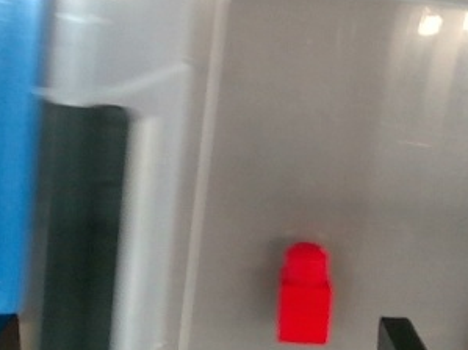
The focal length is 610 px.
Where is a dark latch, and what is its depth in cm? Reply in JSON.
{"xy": [79, 260], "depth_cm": 22.0}
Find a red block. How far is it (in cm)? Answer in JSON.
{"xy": [306, 292], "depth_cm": 36.0}
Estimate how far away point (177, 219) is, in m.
0.398
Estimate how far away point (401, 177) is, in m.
0.383
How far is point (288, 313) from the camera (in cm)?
36.1
